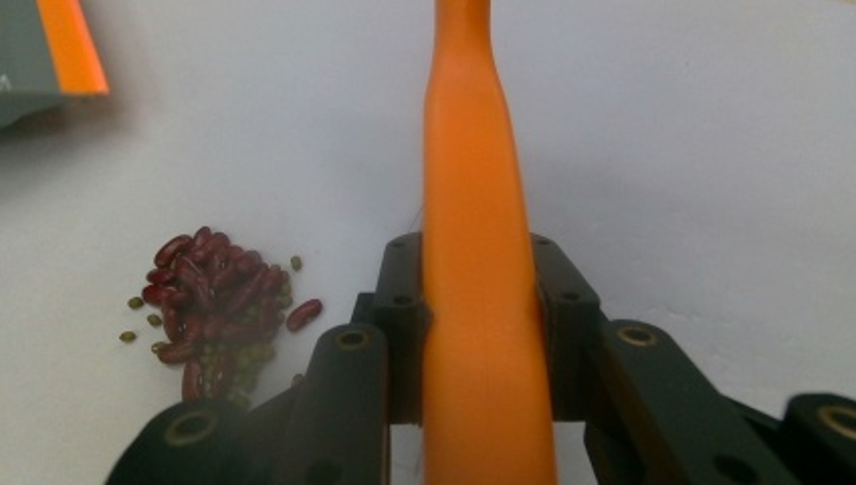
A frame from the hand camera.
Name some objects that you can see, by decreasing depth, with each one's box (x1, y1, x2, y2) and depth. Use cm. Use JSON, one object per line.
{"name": "red kidney bean", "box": [192, 226, 212, 251], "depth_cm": 17.9}
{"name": "red kidney bean", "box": [188, 232, 230, 263], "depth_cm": 17.6}
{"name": "red kidney bean", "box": [153, 234, 192, 267], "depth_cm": 17.5}
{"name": "red kidney bean", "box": [145, 269, 176, 287], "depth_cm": 16.9}
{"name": "red kidney bean", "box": [234, 251, 260, 275], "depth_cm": 16.7}
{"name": "red kidney bean", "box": [141, 285, 176, 307], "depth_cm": 16.5}
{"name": "red kidney bean", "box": [260, 265, 285, 295], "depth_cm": 16.4}
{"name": "red kidney bean", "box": [210, 265, 240, 291], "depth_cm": 16.1}
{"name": "red kidney bean", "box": [226, 263, 269, 313], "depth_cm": 16.0}
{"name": "red kidney bean", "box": [287, 299, 323, 331], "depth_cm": 16.0}
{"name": "red kidney bean", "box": [258, 297, 279, 329], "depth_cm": 15.8}
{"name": "red kidney bean", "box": [192, 275, 214, 311], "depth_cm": 15.7}
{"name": "red kidney bean", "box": [162, 307, 184, 342], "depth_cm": 15.4}
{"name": "red kidney bean", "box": [220, 323, 260, 344], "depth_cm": 15.3}
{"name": "red kidney bean", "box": [184, 313, 206, 342], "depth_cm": 15.2}
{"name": "red kidney bean", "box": [157, 342, 200, 364], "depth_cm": 15.2}
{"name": "red kidney bean", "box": [204, 315, 226, 342], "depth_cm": 15.2}
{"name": "red kidney bean", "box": [182, 358, 202, 400], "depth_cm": 14.8}
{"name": "red kidney bean", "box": [210, 352, 236, 398], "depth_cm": 14.8}

